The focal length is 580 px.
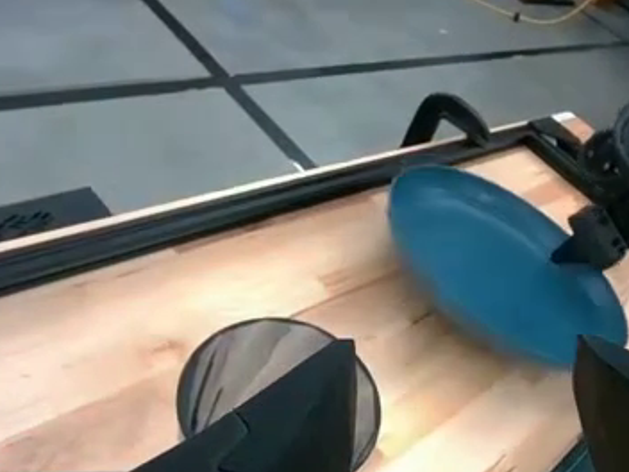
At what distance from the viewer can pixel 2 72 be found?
6.753 ft

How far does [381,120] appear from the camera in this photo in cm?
253.3

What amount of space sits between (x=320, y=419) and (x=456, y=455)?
0.349 meters

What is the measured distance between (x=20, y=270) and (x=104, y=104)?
1801 millimetres

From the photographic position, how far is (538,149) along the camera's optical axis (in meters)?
0.749

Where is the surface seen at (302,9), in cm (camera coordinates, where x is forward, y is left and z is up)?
(315.0, 4.6, 118.8)

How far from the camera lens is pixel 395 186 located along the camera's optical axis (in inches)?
20.91

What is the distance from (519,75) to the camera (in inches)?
132.93

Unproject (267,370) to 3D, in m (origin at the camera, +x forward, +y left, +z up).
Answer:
(0.298, 0.023, -0.068)

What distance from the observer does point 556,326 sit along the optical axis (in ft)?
1.611

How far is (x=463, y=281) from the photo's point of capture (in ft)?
1.663

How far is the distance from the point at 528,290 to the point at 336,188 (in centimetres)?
20.6

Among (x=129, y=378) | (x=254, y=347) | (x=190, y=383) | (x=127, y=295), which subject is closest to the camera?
(x=190, y=383)

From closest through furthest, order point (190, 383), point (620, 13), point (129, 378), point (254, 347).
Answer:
point (190, 383)
point (254, 347)
point (129, 378)
point (620, 13)

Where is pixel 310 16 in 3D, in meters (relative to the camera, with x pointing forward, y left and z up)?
(3.124, 0.009, 1.144)

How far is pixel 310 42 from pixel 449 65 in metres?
0.810

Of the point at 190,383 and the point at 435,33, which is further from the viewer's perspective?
the point at 435,33

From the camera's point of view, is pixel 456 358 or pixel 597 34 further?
pixel 597 34

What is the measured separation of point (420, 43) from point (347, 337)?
3.132 meters

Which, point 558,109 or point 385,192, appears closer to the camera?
point 385,192

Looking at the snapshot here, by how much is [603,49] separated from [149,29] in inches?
137.36

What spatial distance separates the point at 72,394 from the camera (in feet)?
1.194

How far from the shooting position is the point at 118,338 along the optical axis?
39.8 centimetres
